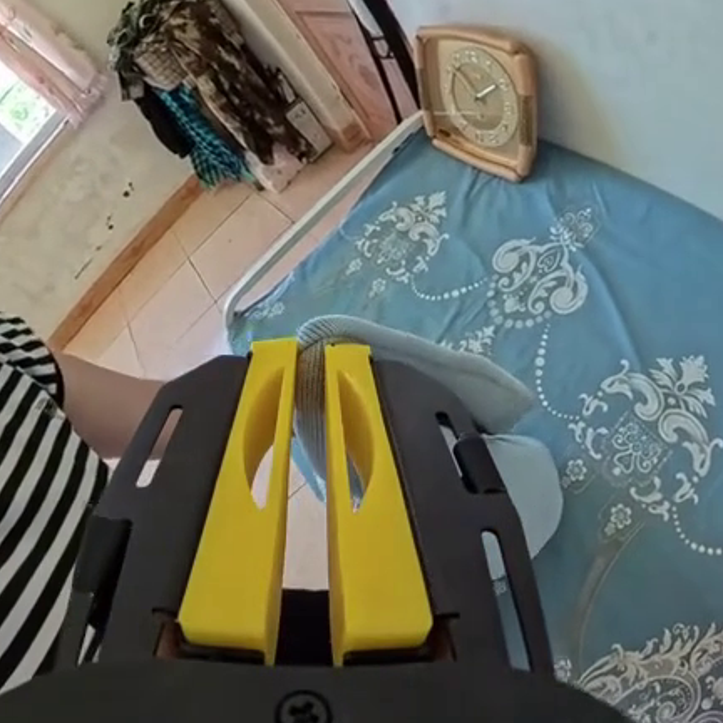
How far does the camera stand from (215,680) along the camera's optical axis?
0.155 feet

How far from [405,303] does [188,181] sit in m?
3.021

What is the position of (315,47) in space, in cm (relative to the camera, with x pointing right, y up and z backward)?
(-19.8, 159.0, -205.8)

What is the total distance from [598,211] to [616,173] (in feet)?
0.437

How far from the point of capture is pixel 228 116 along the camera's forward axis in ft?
7.725

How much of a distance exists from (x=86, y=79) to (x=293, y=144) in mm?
1687

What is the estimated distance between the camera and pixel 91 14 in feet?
7.760

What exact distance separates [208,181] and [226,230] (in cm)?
46.6

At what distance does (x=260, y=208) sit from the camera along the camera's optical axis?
3017mm

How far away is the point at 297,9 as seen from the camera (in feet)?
5.932

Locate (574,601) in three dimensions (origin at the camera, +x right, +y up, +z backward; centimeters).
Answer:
(40.4, -43.9, -76.2)

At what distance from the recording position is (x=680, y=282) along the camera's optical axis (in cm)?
89.0

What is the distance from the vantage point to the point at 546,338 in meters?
1.015

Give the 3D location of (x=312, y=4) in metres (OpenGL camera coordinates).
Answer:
(-0.173, 1.534, -1.663)

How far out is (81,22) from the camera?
2.361 meters

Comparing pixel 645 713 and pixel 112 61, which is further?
pixel 112 61

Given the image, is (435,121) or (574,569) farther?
(435,121)

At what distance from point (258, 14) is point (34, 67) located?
1845mm

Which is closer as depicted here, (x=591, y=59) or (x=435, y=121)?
(x=591, y=59)

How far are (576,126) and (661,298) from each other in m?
0.501

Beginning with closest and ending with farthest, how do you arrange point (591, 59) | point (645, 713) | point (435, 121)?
1. point (645, 713)
2. point (591, 59)
3. point (435, 121)

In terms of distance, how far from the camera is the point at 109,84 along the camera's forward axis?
2.741m

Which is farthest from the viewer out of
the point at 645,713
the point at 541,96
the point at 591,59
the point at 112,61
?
the point at 112,61
